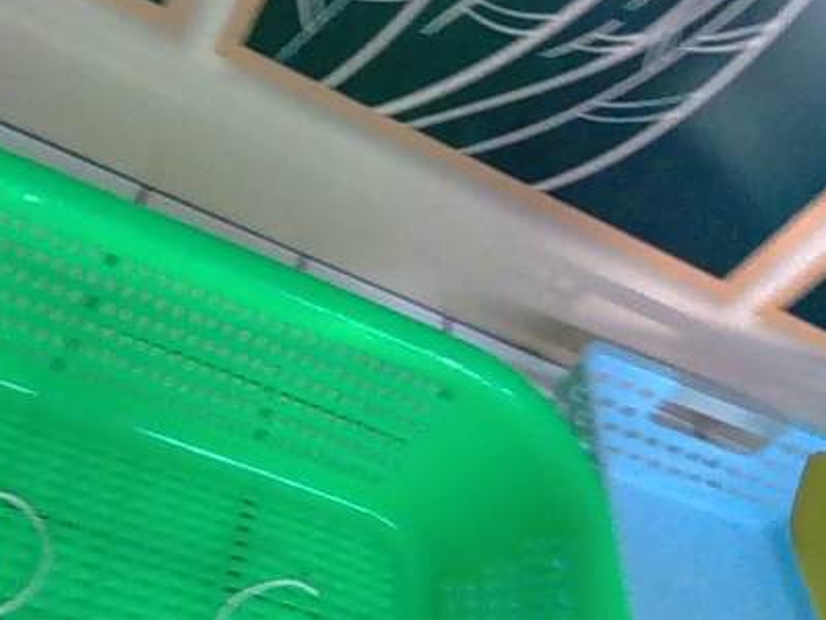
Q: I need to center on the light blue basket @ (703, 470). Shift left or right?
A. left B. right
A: B
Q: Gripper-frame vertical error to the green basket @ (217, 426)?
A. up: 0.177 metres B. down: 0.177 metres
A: B
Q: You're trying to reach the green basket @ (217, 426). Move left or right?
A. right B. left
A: B
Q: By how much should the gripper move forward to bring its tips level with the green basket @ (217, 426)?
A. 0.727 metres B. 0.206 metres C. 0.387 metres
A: B
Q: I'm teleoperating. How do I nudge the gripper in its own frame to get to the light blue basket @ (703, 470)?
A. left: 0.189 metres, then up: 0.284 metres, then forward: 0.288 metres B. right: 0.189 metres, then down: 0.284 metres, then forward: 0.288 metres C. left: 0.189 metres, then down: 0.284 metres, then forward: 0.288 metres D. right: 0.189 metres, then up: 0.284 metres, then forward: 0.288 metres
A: B
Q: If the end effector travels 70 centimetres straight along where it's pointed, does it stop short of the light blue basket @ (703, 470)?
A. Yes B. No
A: B
